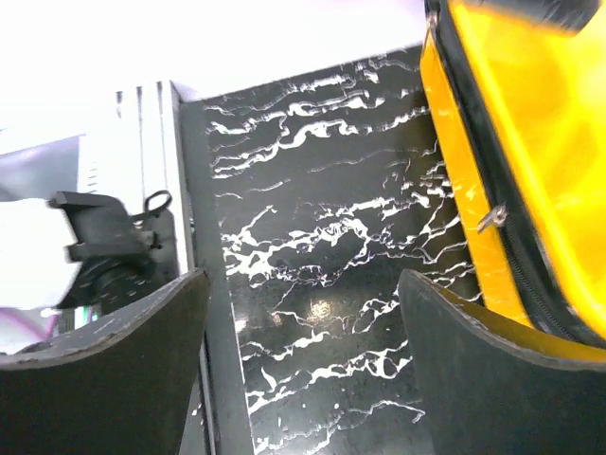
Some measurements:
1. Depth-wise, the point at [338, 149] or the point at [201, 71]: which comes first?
The point at [338, 149].
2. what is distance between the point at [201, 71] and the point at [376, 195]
Approx. 31.3 cm.
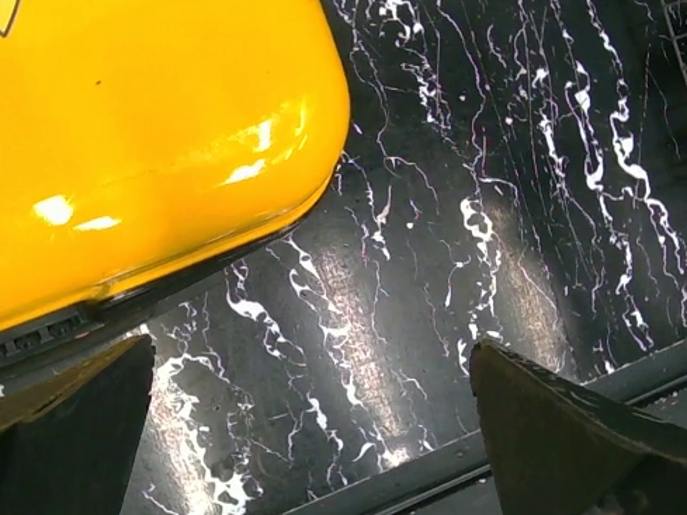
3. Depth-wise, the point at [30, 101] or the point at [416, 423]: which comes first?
The point at [30, 101].
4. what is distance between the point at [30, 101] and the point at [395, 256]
Approx. 32.7 cm.
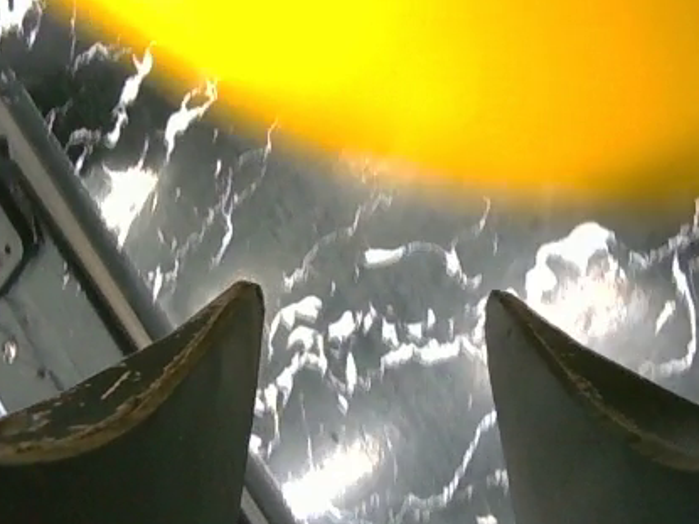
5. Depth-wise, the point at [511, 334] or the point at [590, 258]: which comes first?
The point at [511, 334].
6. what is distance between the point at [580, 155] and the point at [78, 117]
Approx. 25.9 cm.
